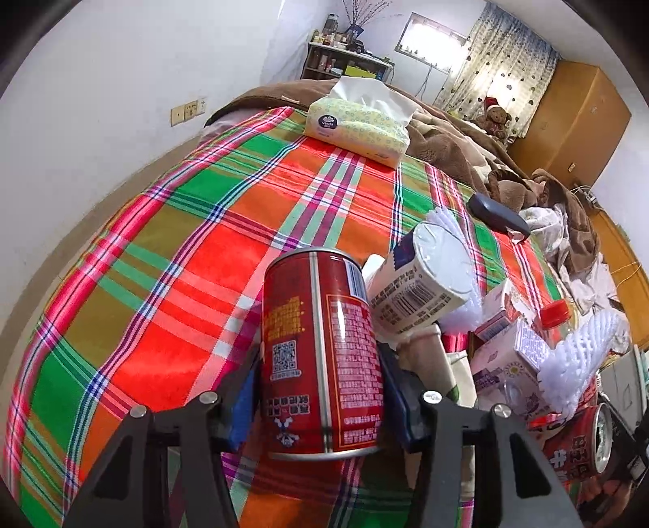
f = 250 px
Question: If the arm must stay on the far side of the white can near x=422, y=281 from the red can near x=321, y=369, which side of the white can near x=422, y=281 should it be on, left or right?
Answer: right

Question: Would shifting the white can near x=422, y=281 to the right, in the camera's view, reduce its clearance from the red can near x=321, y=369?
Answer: no

